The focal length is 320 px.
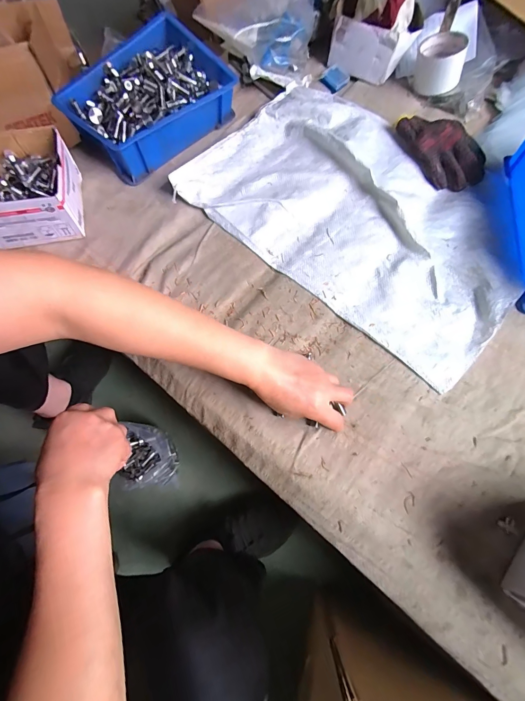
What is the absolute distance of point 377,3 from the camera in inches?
23.84

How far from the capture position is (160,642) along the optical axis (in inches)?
9.56

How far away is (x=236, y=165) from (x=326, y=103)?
21.2cm

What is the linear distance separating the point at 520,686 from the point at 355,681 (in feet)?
0.536

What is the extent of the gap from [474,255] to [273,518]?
1.824 ft

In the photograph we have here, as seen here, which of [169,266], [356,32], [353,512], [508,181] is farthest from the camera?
[356,32]

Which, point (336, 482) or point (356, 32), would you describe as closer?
point (336, 482)

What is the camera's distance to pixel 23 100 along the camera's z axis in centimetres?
83.2

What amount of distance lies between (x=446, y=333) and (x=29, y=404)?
2.272 ft

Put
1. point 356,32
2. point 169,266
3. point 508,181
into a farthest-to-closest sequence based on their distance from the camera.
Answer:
point 356,32
point 508,181
point 169,266

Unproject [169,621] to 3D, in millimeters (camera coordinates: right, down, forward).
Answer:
(-74, 216, 257)

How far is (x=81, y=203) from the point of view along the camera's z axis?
0.523 m

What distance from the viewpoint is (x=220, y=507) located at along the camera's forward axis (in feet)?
2.085

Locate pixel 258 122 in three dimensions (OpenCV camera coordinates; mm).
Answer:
(-8, -420, 595)

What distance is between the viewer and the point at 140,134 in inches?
19.71

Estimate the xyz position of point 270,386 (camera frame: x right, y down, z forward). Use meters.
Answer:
(0.009, 0.039, 0.347)

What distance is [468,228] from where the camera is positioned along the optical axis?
0.517 m

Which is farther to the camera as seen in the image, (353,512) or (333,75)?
(333,75)

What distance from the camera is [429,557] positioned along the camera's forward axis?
361 millimetres

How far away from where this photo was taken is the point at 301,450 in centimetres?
39.9

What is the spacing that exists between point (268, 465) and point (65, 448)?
0.736ft

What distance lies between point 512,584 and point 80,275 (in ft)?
1.669

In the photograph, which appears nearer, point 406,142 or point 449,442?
point 449,442
